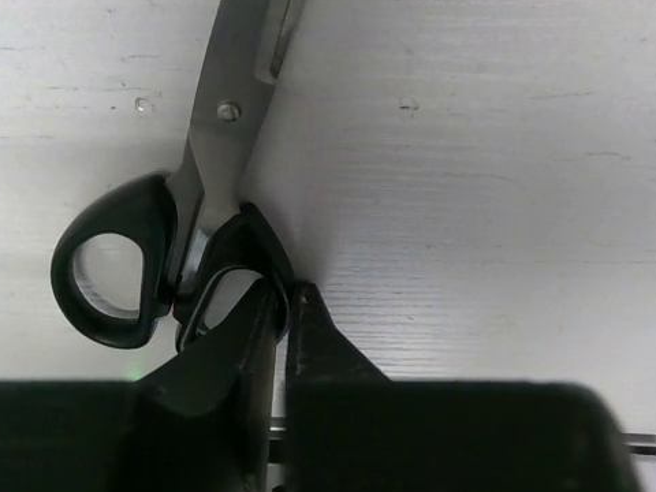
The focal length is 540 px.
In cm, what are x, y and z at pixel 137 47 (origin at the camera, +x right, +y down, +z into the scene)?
(-3.6, -3.8, 10.0)

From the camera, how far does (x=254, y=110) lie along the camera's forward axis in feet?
0.350

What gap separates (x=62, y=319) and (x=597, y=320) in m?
0.159

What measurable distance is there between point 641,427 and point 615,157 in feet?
0.409

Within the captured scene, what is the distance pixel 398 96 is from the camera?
4.14 inches

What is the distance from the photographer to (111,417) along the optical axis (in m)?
0.033

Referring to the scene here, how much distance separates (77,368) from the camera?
7.30 inches

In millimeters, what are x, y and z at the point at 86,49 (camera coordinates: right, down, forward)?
(-47, -38, 101)

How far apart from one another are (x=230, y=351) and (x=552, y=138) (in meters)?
0.077

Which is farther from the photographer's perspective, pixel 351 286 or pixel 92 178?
pixel 351 286

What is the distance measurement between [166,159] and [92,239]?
3.6 cm

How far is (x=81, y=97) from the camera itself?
0.355 feet

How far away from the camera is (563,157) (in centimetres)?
11.4

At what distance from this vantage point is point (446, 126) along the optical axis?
0.359 feet

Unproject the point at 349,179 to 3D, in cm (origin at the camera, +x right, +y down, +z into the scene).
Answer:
(0.5, -1.5, 12.0)

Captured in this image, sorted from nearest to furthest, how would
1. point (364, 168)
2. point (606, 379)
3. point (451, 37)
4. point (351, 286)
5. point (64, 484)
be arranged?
point (64, 484) < point (451, 37) < point (364, 168) < point (351, 286) < point (606, 379)

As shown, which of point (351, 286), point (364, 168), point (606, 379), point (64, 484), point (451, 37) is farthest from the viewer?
point (606, 379)

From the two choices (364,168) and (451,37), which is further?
(364,168)

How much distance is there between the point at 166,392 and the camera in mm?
73

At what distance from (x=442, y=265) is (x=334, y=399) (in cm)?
10.9

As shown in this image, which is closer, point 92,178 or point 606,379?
point 92,178

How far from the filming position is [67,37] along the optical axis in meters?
0.099
